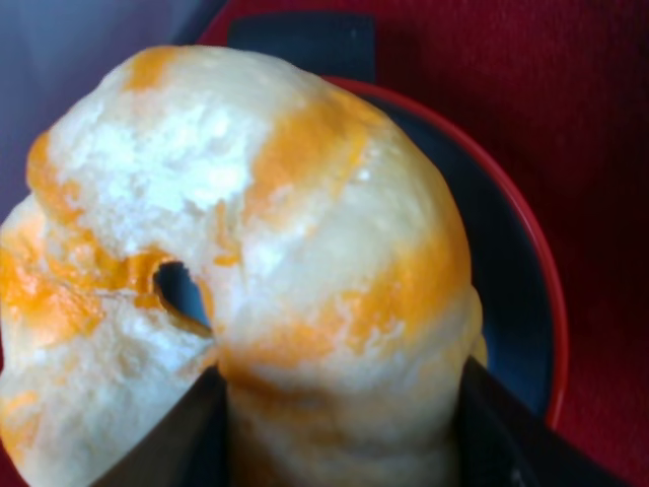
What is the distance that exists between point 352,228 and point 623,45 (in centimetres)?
17.9

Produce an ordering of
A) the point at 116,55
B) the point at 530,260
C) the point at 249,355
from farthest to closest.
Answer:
the point at 116,55 > the point at 530,260 > the point at 249,355

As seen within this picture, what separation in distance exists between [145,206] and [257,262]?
0.87 inches

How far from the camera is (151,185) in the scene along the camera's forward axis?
99 millimetres

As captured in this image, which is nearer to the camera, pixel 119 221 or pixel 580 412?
pixel 119 221

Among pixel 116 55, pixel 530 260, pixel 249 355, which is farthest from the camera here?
pixel 116 55

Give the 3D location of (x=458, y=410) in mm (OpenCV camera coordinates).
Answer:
(22, 28, 103)

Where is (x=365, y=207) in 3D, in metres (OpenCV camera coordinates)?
(0.007, -0.005, 0.095)

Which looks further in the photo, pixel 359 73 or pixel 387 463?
pixel 359 73

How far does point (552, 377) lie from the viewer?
0.158 m

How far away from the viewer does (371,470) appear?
9.8 cm

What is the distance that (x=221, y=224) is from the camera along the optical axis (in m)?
0.096

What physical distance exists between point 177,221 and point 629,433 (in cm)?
19.0

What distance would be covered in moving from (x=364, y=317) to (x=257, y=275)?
0.68 inches

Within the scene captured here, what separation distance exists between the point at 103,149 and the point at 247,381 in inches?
1.73

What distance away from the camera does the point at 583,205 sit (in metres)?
0.224

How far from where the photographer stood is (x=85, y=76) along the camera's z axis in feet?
0.703

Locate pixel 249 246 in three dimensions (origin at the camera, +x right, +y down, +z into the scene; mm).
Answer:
(-11, 1, 94)

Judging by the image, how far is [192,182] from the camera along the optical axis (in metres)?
0.097

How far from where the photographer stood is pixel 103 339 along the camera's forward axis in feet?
0.391

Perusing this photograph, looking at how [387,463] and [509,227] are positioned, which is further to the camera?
[509,227]

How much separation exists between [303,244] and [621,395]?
17.5 cm

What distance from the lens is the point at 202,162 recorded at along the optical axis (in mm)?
96
